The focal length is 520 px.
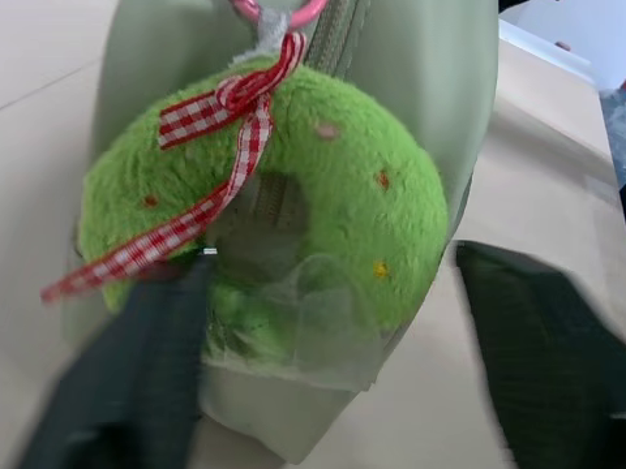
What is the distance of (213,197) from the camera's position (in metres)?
0.093

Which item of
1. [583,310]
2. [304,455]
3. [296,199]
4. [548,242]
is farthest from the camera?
[548,242]

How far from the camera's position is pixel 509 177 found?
1.290 feet

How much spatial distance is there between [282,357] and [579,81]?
2.140 feet

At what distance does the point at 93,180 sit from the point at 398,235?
5.9cm

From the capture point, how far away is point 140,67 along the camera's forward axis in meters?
0.106

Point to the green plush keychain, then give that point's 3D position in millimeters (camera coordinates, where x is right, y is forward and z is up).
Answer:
(290,209), at (-4, 96, 5)

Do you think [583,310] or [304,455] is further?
[304,455]

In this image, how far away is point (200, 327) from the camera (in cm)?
9.4

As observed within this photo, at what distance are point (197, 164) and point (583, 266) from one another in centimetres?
32.2

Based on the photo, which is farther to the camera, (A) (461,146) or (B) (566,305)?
(A) (461,146)

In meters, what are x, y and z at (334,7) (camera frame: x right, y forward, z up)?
(0.005, 0.107, 0.048)

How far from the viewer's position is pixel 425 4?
0.109 m

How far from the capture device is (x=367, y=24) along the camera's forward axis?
108 mm

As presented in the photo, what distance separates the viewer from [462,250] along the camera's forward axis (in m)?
0.109

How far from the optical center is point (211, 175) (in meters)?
0.094

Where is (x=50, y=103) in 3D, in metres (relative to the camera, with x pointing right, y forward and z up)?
(-0.142, 0.272, 0.072)

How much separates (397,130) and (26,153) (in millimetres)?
214
